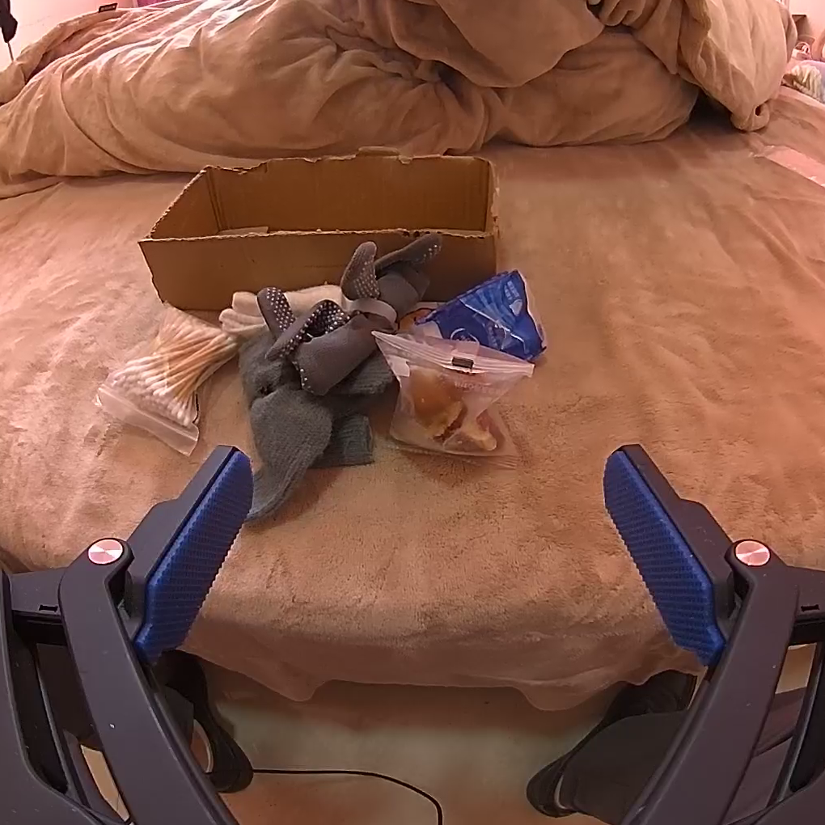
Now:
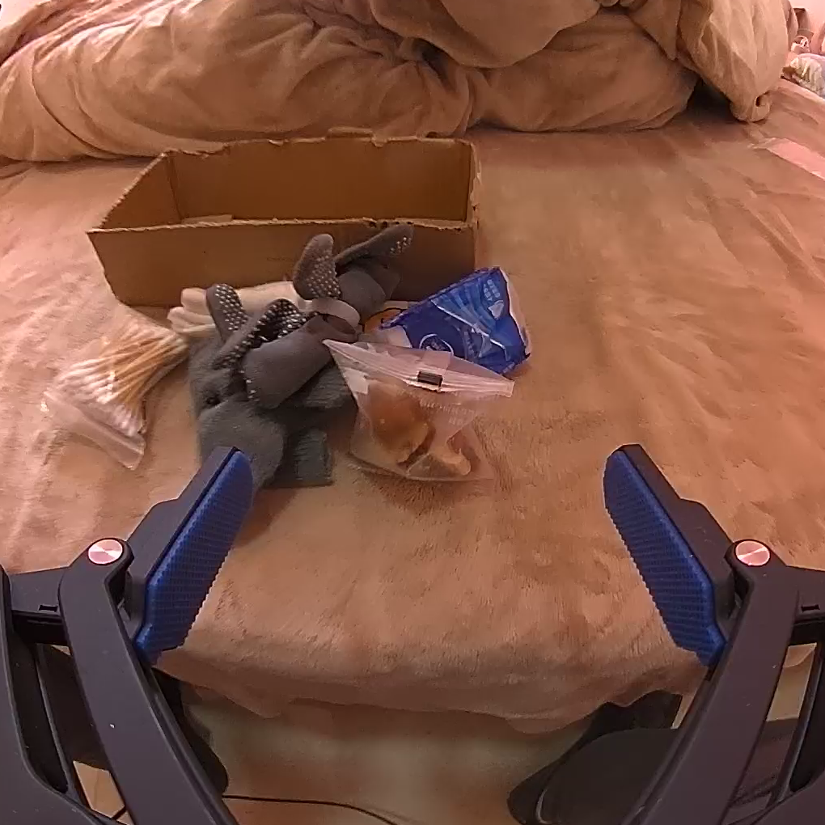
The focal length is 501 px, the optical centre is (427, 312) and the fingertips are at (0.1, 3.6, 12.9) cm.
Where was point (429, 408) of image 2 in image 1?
[462, 389]
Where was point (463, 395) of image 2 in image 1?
[491, 376]
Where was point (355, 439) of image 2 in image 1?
[396, 420]
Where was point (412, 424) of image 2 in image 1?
[448, 403]
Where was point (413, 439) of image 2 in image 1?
[448, 416]
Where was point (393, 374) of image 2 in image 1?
[431, 360]
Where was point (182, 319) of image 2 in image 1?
[232, 320]
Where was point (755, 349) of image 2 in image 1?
[750, 343]
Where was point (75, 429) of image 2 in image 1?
[130, 421]
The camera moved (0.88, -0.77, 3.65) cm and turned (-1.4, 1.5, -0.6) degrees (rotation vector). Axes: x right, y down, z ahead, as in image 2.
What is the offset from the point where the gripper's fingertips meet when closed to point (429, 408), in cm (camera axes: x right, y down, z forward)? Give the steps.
Match in image 1: (462, 389)
Lens distortion: small
With the camera's turn undone = (462, 389) rotated by (1.4, -1.5, 0.6) degrees = (448, 377)
Shift in y = 377 − 408 = -31 px
Pixels from centre = 377 − 312 = 65 px
Depth = (focal length × move down − pixels from centre × move ahead) / shift = (501 × (-0.77) − 65 × 3.65) / (-31) = (-385.77 − 237.25) / (-31) = -623.02 / (-31) = 20.1 cm
Right of the camera = (x − centre x) × depth / focal length = (429 − 427) × 20.1 / 501 = 0.1 cm
Down from the camera = (y − centre y) × depth / focal length = (408 − 312) × 20.1 / 501 = 3.9 cm
Offset = (right, down, depth) − fingertips = (0.1, 3.9, 20.1) − (0.1, 3.6, 12.9) = (0.0, 0.3, 7.2) cm
Between the fingers? no
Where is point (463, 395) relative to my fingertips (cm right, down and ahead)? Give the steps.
Match in image 1: (491, 376)
Lens distortion: small
With the camera's turn undone = (491, 376) rotated by (1.4, -1.5, 0.6) degrees = (477, 364)
Shift in y = 364 − 395 = -31 px
Pixels from centre = 364 − 312 = 52 px
Depth = (focal length × move down − pixels from centre × move ahead) / shift = (501 × (-0.77) − 52 × 3.65) / (-31) = (-385.77 − 189.8) / (-31) = -575.57 / (-31) = 18.6 cm
Right of the camera = (x − centre x) × depth / focal length = (463 − 427) × 18.6 / 501 = 1.3 cm
Down from the camera = (y − centre y) × depth / focal length = (395 − 312) × 18.6 / 501 = 3.1 cm
Offset = (right, down, depth) − fingertips = (1.3, 3.1, 18.6) − (0.1, 3.6, 12.9) = (1.2, -0.5, 5.7) cm
Between the fingers? no
